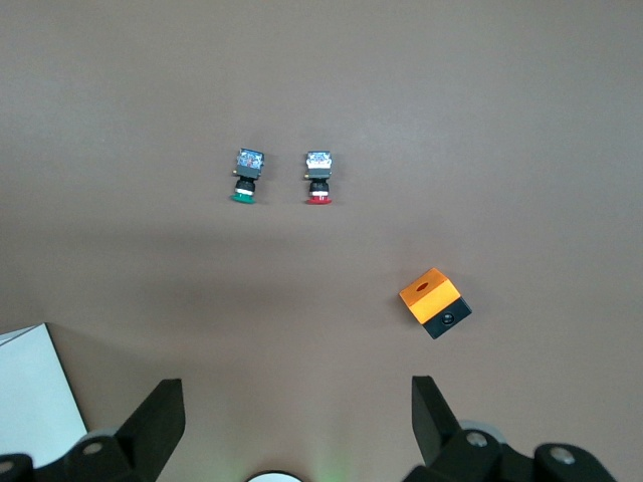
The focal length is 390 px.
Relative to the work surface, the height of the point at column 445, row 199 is 0.0 centimetres.
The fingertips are 46.5 centimetres off the work surface.
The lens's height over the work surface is 61.5 centimetres.
